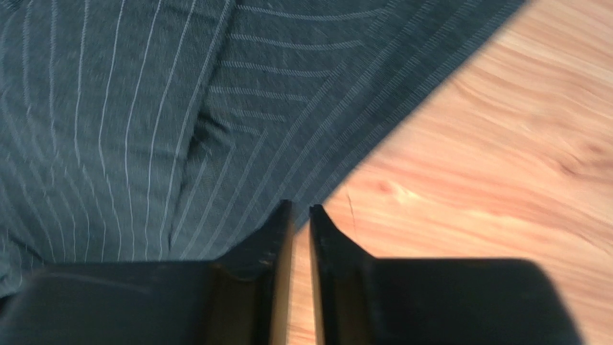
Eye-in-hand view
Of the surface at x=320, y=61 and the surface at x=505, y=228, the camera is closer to the surface at x=320, y=61.
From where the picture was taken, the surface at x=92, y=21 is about sixteen centimetres away.
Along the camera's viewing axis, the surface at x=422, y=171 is eighteen centimetres out.
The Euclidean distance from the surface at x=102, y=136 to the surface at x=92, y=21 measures seven centimetres.
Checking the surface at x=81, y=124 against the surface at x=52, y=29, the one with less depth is the surface at x=52, y=29.
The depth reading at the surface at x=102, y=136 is twenty centimetres.
